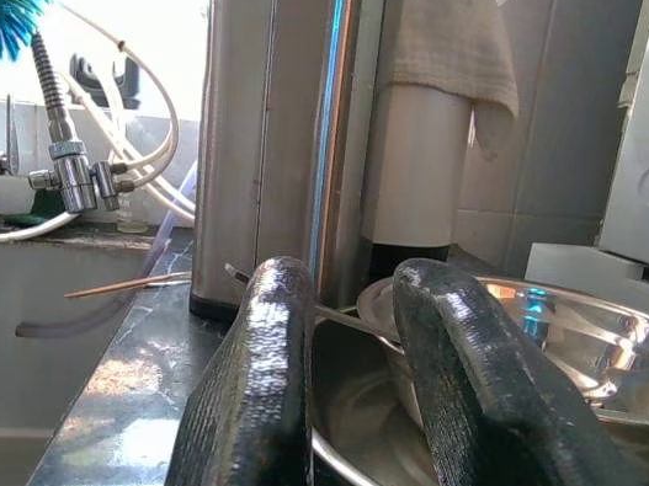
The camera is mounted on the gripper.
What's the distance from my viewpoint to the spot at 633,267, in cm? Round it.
44cm

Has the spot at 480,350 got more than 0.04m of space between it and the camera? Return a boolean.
True

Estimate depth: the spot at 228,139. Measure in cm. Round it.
29cm

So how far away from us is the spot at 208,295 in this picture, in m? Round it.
0.31m

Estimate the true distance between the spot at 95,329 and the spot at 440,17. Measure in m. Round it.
0.45m

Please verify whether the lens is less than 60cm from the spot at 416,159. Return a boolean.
True

